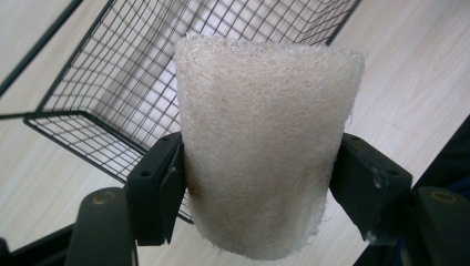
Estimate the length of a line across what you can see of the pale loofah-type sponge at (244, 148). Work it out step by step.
Real size ≈ 5.1 cm
Endpoints: (184, 143), (335, 157)
Size in pixels = √((335 − 184)² + (157 − 143)²) = 152 px
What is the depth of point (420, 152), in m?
0.288
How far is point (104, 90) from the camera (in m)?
0.244
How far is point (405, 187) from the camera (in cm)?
6.6
